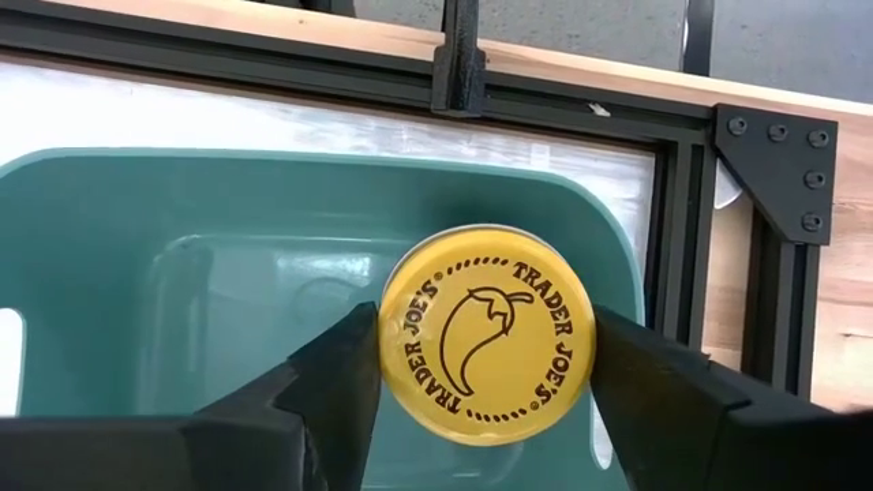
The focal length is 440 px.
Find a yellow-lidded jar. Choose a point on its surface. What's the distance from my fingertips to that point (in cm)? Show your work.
Where the fingertips would meet: at (485, 322), depth ≈ 10.9 cm
Yellow-lidded jar: at (486, 334), depth ≈ 9.8 cm
Ahead = object depth - fingertip depth = 9.8 - 10.9 = -1.1 cm
Right of the fingertips ≈ -0.1 cm
Down from the fingertips ≈ 0.1 cm
Total distance = √(ahead² + right² + down²) = √((-1.1)² + (-0.1)² + 0.1²) = 1.1 cm
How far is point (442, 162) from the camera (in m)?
0.132
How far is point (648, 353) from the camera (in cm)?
7.8
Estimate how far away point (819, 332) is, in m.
0.222
